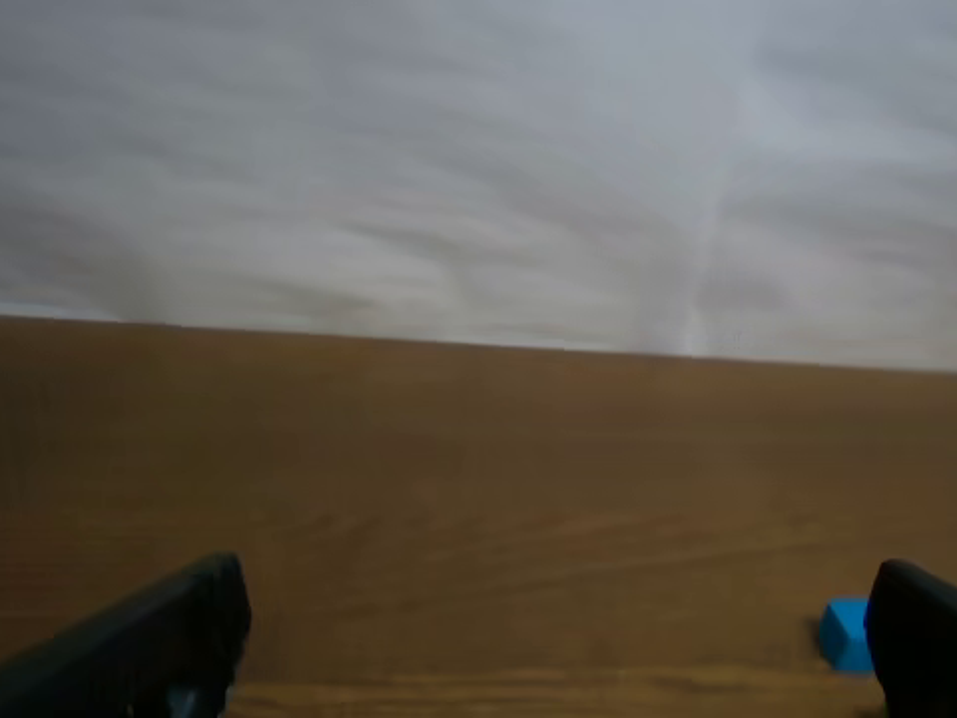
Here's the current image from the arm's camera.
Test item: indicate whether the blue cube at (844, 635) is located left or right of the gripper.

right

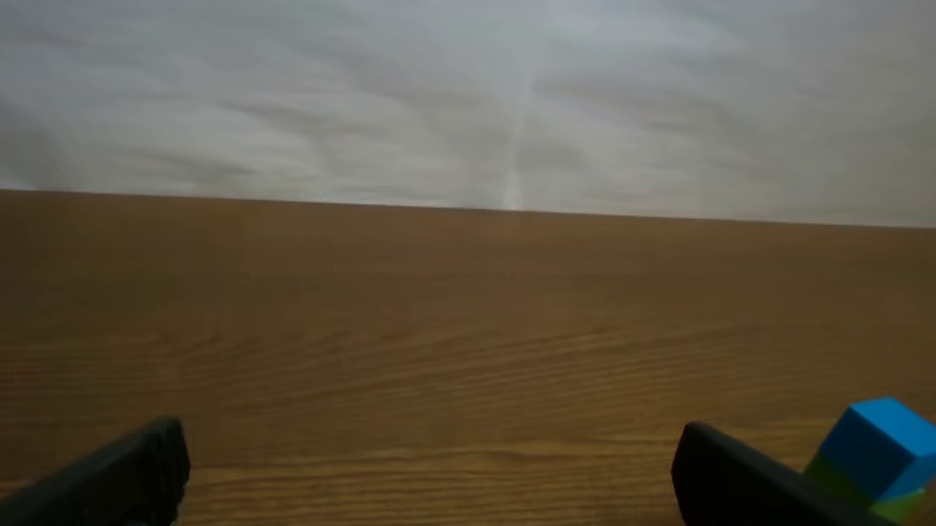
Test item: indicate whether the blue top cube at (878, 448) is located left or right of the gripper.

right

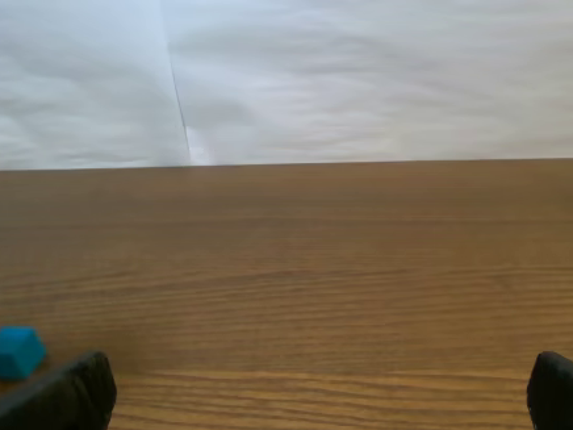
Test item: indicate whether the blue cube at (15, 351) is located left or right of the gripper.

left

